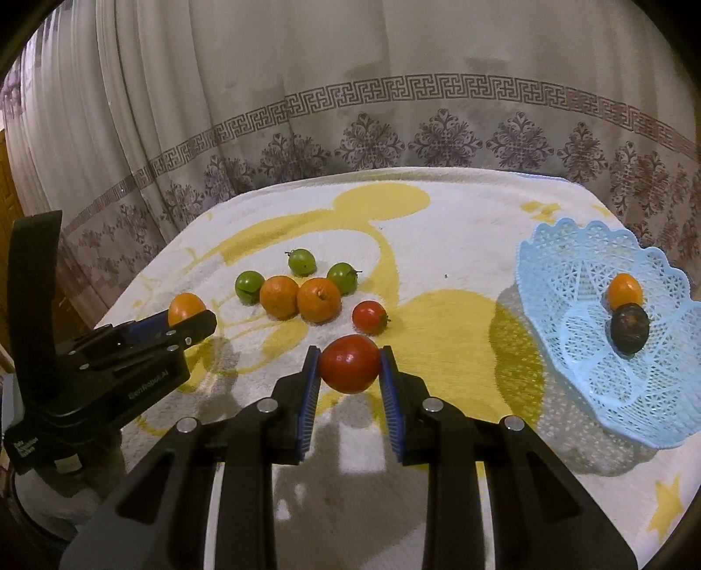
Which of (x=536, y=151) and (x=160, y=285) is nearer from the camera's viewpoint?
(x=160, y=285)

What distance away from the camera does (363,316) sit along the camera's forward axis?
0.699ft

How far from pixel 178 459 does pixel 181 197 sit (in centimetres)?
62.8

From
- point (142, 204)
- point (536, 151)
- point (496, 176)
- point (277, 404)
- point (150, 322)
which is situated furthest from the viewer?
point (142, 204)

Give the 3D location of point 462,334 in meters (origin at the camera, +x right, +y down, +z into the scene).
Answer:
(0.090, 0.037, 0.198)

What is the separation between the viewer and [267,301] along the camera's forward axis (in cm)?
24.1

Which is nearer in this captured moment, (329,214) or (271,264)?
(271,264)

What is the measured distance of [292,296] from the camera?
0.793 feet

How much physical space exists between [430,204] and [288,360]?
0.910 ft

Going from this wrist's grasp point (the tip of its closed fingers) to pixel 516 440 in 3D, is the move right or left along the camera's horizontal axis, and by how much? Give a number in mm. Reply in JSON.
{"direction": "right", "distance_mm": 46}

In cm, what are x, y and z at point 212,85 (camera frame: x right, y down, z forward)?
(-29.6, -44.1, 40.7)

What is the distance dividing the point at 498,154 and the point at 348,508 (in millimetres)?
591

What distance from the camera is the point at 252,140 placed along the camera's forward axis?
514mm

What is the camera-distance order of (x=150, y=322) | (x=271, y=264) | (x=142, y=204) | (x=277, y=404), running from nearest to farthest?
(x=277, y=404) < (x=150, y=322) < (x=271, y=264) < (x=142, y=204)

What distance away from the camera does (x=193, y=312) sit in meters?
0.179

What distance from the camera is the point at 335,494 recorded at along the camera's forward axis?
13.1 cm

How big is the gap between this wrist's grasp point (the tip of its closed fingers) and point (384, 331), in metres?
0.095

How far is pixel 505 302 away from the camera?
0.206 m

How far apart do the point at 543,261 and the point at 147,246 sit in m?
0.979

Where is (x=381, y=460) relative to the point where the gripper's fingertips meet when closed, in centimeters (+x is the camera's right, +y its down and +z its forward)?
(2.0, 7.1, 1.4)

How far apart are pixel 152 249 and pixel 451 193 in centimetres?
87.3

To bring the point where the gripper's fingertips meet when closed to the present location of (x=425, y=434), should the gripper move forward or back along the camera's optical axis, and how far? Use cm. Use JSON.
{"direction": "back", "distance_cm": 6.1}

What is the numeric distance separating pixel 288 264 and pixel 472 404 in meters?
0.248

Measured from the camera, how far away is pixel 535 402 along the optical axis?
0.452ft

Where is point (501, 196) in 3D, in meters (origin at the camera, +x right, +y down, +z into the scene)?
(0.216, -0.128, 0.320)

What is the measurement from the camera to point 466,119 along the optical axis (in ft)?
1.306

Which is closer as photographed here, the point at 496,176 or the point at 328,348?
the point at 328,348
